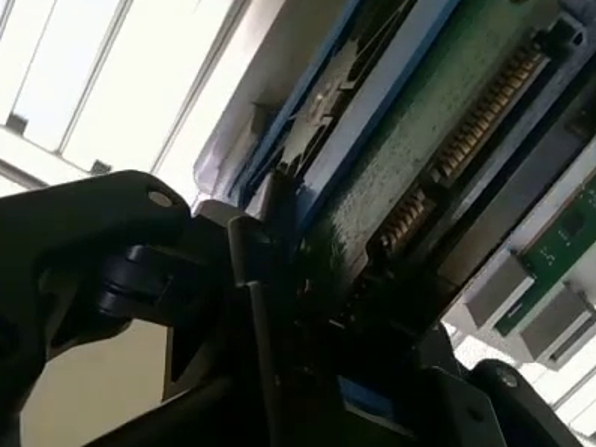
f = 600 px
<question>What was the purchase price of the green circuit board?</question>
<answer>The photo does not show its price.</answer>
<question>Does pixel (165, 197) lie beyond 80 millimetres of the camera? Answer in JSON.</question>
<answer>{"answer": true}</answer>
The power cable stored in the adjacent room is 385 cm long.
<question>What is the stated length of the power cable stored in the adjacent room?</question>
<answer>It is 385 cm.</answer>
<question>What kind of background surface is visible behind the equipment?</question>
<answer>A bright white surface with parallel dark lines is visible behind the equipment.</answer>
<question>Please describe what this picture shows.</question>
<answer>The picture is a tilted close-up of black gripper parts in front of electronic hardware, including a hard-drive-like device with a row of gold-coloured contacts and a green circuit board, with a bright white slatted surface behind.</answer>
